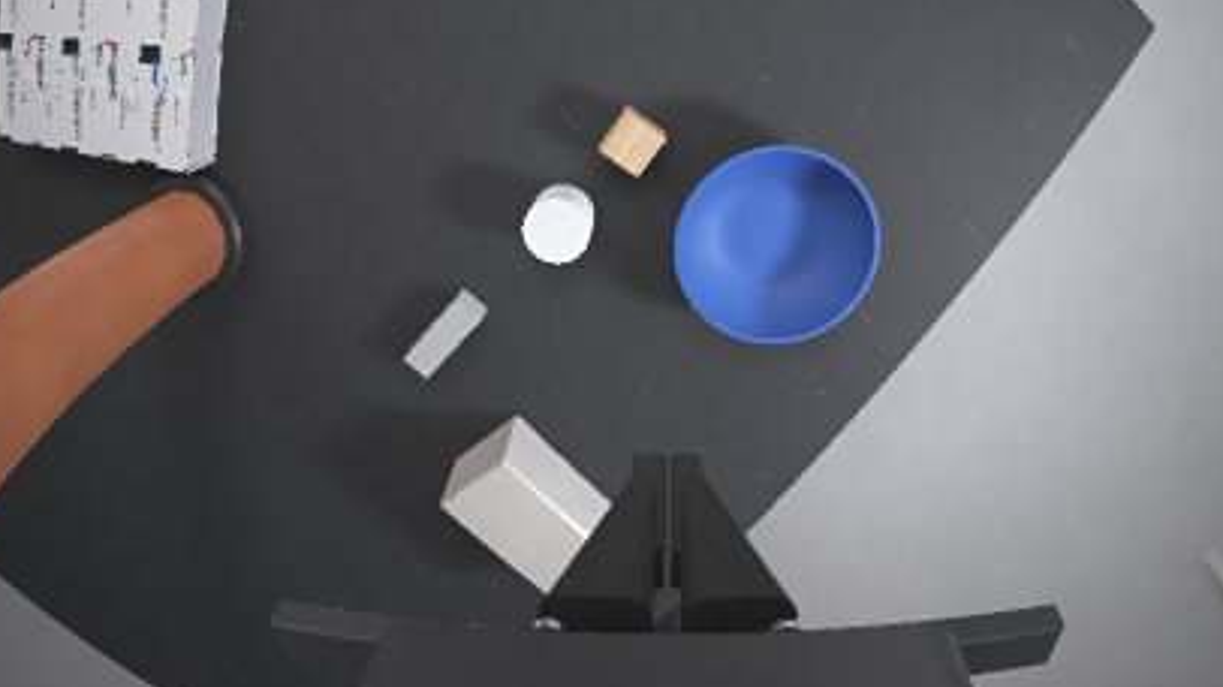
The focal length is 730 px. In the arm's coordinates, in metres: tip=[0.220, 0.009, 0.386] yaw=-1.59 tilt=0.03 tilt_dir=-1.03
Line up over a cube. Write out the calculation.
Cube: pixel (631, 143)
Going straight down, the gripper lands at: (657, 161)
Error right in the picture ≈ -0.014 m
Error up in the picture ≈ 0.017 m
Picture right, in the arm's axes = (cos(yaw), sin(yaw)) = (cos(-1.59), sin(-1.59)) = (-0.019, -1.000)
Picture up, in the arm's axes = (-sin(yaw), cos(yaw)) = (1.000, -0.019)
Move = error right · picture right + error up · picture up = -0.014 · (-0.019, -1.000) + 0.017 · (1.000, -0.019) = (0.017, 0.014) m
Target = tip + move = (0.220, 0.009) + (0.017, 0.014) = (0.237, 0.023) m
Length of the move = √(0.017² + 0.014²) = 0.022 m
Lined up before moving (within 0.02 m)? 0.022 ≥ 0.02, so no
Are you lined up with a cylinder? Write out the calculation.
Cylinder: pixel (558, 224)
Going straight down, the gripper lands at: (657, 161)
Error right in the picture ≈ -0.055 m
Error up in the picture ≈ -0.028 m
Picture right, in the arm's axes = (cos(yaw), sin(yaw)) = (cos(-1.59), sin(-1.59)) = (-0.019, -1.000)
Picture up, in the arm's axes = (-sin(yaw), cos(yaw)) = (1.000, -0.019)
Move = error right · picture right + error up · picture up = -0.055 · (-0.019, -1.000) + (-0.028) · (1.000, -0.019) = (-0.027, 0.056) m
Target = tip + move = (0.220, 0.009) + (-0.027, 0.056) = (0.193, 0.065) m
Length of the move = √((-0.027)² + 0.056²) = 0.062 m
Lined up (within 0.02 m)? 0.062 ≥ 0.02, so no
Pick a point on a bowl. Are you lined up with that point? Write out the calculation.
Bowl: pixel (778, 245)
Going straight down, the gripper lands at: (657, 161)
Error right in the picture ≈ 0.075 m
Error up in the picture ≈ -0.051 m
Picture right, in the arm's axes = (cos(yaw), sin(yaw)) = (cos(-1.59), sin(-1.59)) = (-0.019, -1.000)
Picture up, in the arm's axes = (-sin(yaw), cos(yaw)) = (1.000, -0.019)
Move = error right · picture right + error up · picture up = 0.075 · (-0.019, -1.000) + (-0.051) · (1.000, -0.019) = (-0.052, -0.074) m
Target = tip + move = (0.220, 0.009) + (-0.052, -0.074) = (0.168, -0.065) m
Length of the move = √((-0.052)² + (-0.074)²) = 0.090 m
Lined up (within 0.02 m)? 0.090 ≥ 0.02, so no
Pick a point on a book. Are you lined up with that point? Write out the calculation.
Book: pixel (112, 55)
Going straight down, the gripper lands at: (657, 161)
Error right in the picture ≈ -0.348 m
Error up in the picture ≈ 0.092 m
Picture right, in the arm's axes = (cos(yaw), sin(yaw)) = (cos(-1.59), sin(-1.59)) = (-0.019, -1.000)
Picture up, in the arm's axes = (-sin(yaw), cos(yaw)) = (1.000, -0.019)
Move = error right · picture right + error up · picture up = -0.348 · (-0.019, -1.000) + 0.092 · (1.000, -0.019) = (0.099, 0.346) m
Target = tip + move = (0.220, 0.009) + (0.099, 0.346) = (0.319, 0.355) m
Length of the move = √(0.099² + 0.346²) = 0.360 m
Lined up (within 0.02 m)? 0.360 ≥ 0.02, so no
